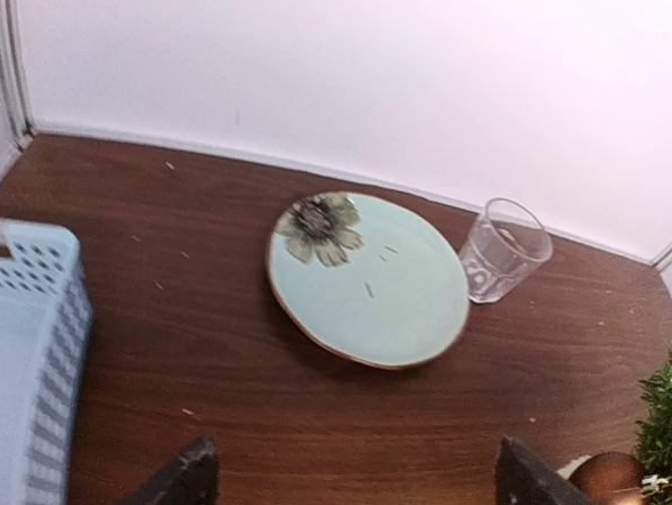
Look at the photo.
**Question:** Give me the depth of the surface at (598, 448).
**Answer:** 12.1 inches or so.

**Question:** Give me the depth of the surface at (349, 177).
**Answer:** 18.6 inches or so.

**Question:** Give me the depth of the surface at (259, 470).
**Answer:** 9.2 inches or so.

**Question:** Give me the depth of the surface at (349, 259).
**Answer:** 14.5 inches or so.

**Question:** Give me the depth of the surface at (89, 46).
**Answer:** 13.1 inches or so.

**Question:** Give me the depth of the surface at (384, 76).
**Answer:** 15.4 inches or so.

